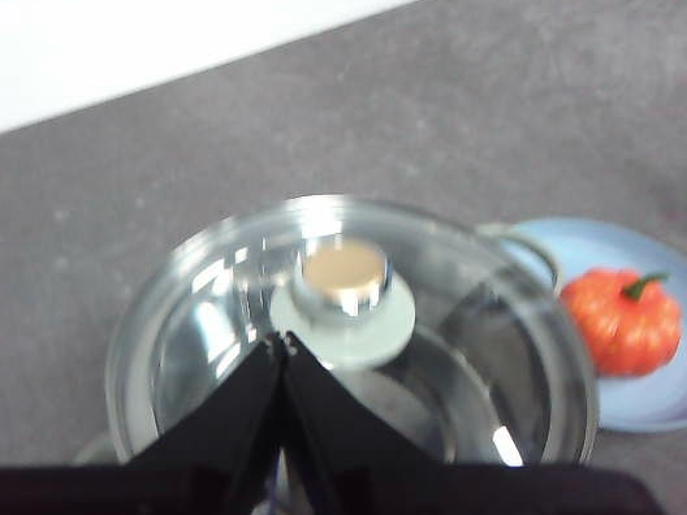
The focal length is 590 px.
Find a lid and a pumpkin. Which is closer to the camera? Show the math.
Lid: pixel (207, 321), depth ≈ 36.1 cm
Pumpkin: pixel (622, 319), depth ≈ 40.8 cm
Comparison: 36.1 < 40.8
Closer: lid
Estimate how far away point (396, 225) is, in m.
0.379
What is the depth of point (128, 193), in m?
0.631
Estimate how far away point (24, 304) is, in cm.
52.7
